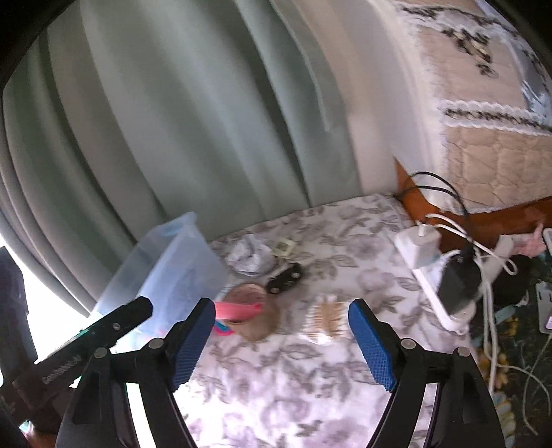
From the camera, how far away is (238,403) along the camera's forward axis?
0.237m

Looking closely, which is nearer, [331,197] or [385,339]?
[385,339]

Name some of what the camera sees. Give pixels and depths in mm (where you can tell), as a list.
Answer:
- quilted mattress (483,145)
- white power strip (431,262): 245 mm

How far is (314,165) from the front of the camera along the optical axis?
419 mm

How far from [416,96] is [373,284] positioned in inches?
10.80

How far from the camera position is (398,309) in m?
0.250

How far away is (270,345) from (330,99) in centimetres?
41.6

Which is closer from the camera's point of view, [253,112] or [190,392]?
[190,392]

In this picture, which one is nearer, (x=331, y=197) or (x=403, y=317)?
(x=403, y=317)

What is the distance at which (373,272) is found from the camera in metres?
0.316

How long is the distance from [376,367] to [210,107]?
17.14 inches

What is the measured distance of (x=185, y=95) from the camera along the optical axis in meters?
0.309

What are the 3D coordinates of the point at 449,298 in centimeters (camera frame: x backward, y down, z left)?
(-17.6, 6.3, -19.1)

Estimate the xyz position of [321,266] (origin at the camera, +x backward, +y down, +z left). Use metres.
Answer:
(-0.372, 0.043, -0.074)

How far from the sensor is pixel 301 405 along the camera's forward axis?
209 millimetres

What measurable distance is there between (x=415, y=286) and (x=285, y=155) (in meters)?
0.332

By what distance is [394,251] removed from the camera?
12.73 inches

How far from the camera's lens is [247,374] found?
27.1cm
